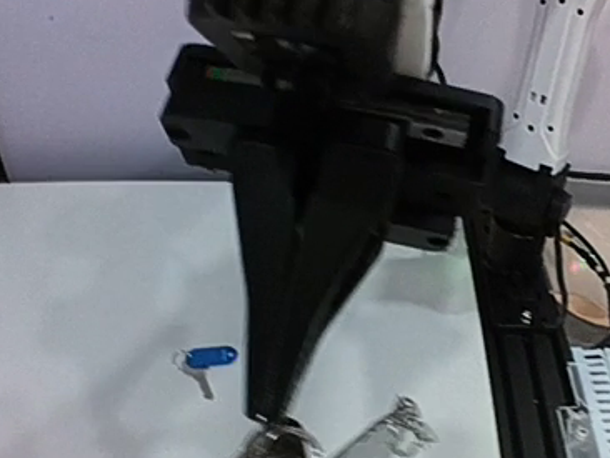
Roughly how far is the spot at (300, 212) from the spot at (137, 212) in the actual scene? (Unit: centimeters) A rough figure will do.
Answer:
60 centimeters
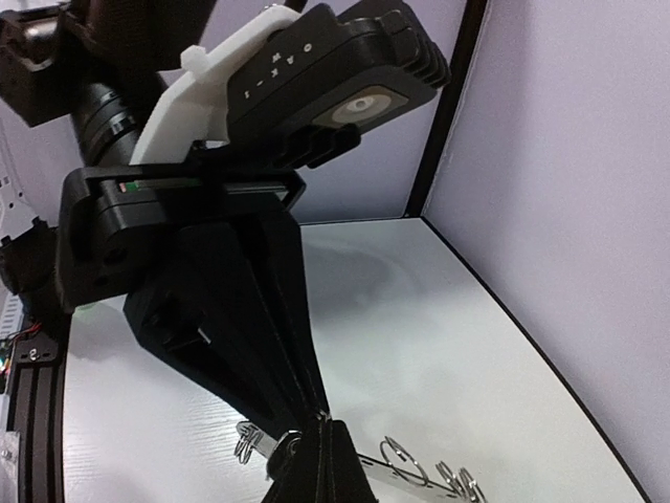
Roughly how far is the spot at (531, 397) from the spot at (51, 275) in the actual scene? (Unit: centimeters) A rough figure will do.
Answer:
68 centimeters
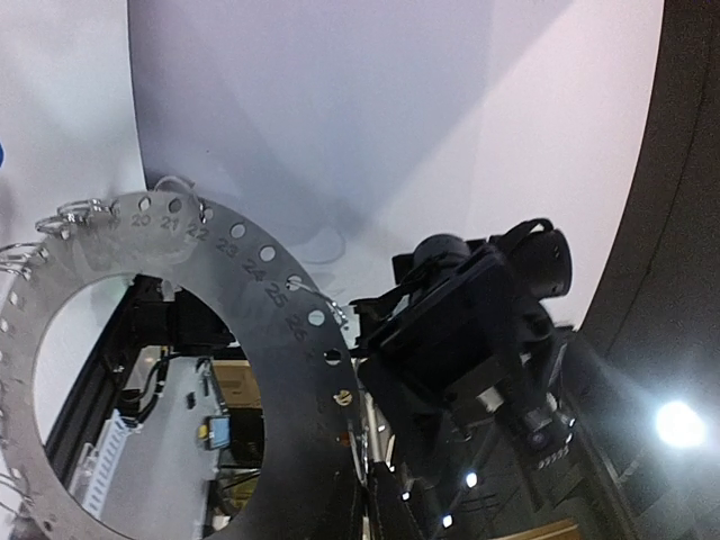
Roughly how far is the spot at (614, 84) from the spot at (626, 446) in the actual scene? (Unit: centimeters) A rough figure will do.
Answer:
310 centimeters
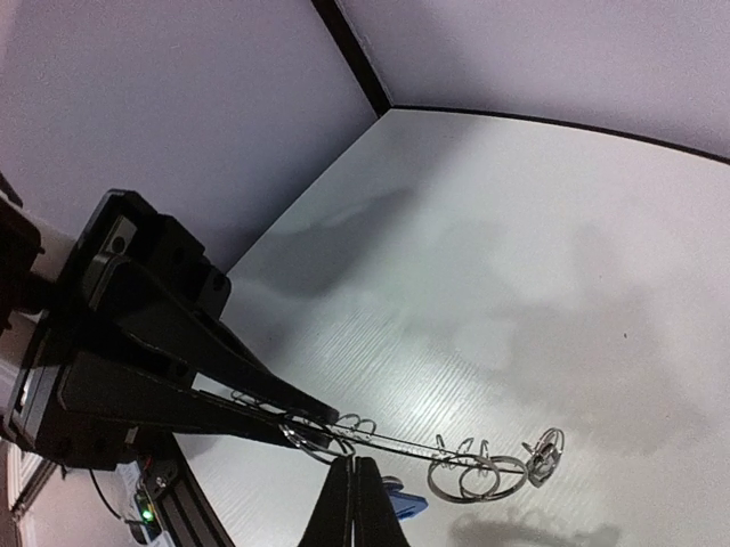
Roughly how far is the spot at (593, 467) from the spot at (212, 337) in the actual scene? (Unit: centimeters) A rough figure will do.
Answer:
31 centimeters
